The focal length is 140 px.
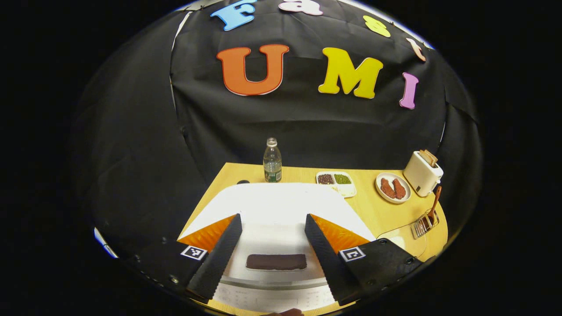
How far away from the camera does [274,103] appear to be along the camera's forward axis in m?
0.562

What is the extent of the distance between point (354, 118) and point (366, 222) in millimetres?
545

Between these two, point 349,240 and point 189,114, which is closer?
point 349,240

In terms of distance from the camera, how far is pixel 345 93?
53.2cm

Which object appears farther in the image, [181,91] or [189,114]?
[189,114]

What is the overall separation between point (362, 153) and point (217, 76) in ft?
2.877

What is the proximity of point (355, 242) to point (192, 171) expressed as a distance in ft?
2.768

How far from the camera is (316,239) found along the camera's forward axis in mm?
108

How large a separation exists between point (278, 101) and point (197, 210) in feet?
1.890

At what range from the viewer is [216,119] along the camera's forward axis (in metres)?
0.587

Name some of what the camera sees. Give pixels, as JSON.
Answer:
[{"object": "water bottle", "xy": [272, 160]}, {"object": "rice cooker", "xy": [281, 215]}]

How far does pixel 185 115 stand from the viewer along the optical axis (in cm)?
55.3

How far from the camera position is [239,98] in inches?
21.21

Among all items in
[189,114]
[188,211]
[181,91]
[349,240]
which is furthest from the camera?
[188,211]

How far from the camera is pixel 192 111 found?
1.793 ft

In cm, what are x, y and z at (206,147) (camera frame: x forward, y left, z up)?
(68.1, 39.8, 8.3)

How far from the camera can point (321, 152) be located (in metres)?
0.722

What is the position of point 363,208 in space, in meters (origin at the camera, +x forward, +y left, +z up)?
(0.388, -0.282, -0.182)
